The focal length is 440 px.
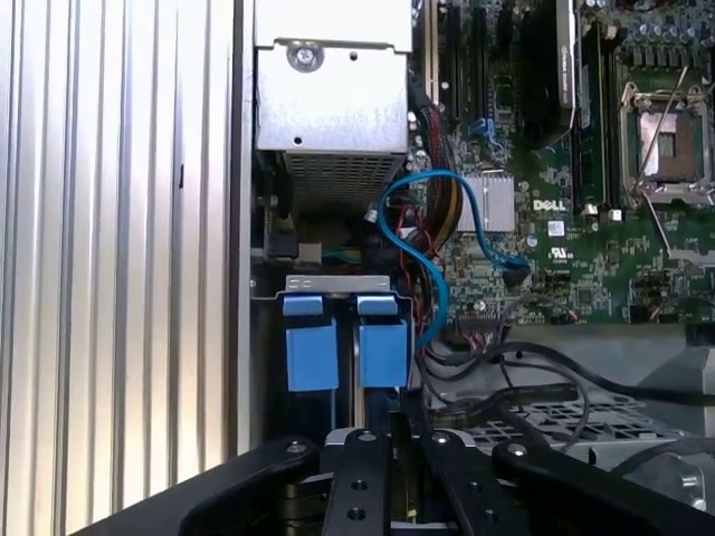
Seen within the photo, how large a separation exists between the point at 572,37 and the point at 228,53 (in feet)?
0.808

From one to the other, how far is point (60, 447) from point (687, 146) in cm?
52.6

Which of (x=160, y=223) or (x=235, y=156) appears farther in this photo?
(x=160, y=223)

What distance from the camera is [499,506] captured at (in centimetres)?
7.6

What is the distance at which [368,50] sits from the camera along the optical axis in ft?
0.599

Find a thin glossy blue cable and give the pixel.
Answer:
[439, 174]

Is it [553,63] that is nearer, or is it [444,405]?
[553,63]

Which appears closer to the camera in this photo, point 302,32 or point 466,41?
point 302,32

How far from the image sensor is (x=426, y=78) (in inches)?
12.71

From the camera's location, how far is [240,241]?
0.169 metres

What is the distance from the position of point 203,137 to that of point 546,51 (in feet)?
0.819

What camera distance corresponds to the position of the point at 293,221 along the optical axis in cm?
23.5

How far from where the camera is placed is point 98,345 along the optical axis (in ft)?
1.031

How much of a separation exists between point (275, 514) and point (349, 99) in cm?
15.1

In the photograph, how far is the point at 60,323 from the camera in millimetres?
311

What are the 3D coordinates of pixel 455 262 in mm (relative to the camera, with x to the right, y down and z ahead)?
(73, -8, 327)

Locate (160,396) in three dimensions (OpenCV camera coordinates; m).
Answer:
(-0.142, 0.089, 0.318)

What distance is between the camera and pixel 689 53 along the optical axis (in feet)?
1.159
